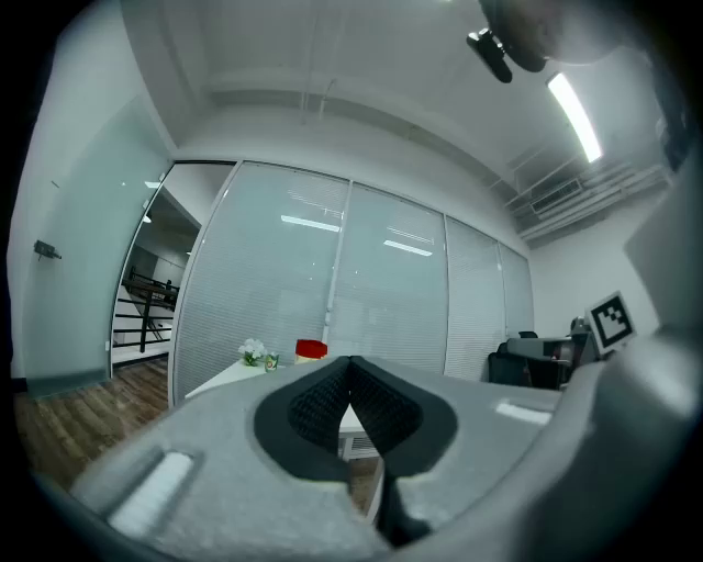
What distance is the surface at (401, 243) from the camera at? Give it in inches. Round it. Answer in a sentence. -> The z-distance from the camera to the surface at (401, 243) is 56 inches.
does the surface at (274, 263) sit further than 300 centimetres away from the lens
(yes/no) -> no
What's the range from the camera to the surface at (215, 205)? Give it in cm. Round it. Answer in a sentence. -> The surface at (215, 205) is at a depth of 107 centimetres.
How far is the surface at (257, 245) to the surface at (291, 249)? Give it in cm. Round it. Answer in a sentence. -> The distance separating the surface at (257, 245) and the surface at (291, 249) is roughly 26 centimetres.
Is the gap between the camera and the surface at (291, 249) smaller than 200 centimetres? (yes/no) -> yes
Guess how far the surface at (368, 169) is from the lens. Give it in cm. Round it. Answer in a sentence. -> Measured from the camera, the surface at (368, 169) is 153 centimetres away.
